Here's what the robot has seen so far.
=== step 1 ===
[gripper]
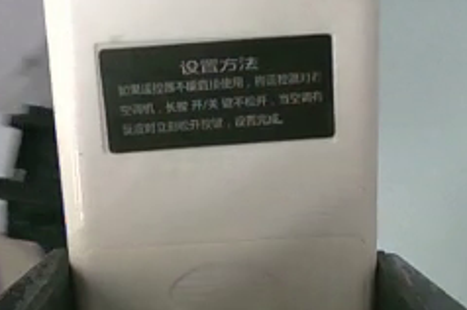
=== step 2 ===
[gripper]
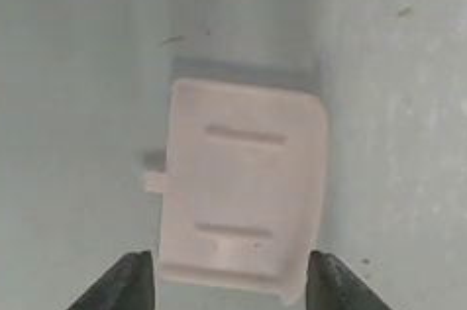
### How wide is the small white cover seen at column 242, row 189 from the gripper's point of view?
41 mm

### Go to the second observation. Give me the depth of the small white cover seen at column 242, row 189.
Looks like 176 mm.

